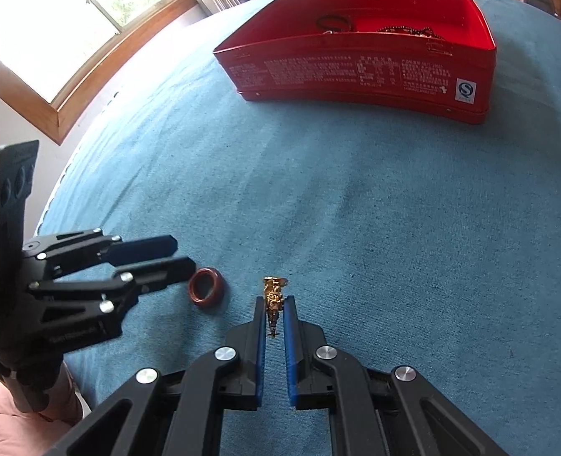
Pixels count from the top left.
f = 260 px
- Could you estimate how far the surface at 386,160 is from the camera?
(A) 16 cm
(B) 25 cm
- (A)
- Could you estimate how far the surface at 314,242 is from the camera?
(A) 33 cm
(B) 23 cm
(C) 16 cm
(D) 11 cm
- (C)
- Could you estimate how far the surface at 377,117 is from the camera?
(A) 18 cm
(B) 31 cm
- (A)
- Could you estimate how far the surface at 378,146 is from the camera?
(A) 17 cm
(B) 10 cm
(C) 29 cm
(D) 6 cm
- (A)
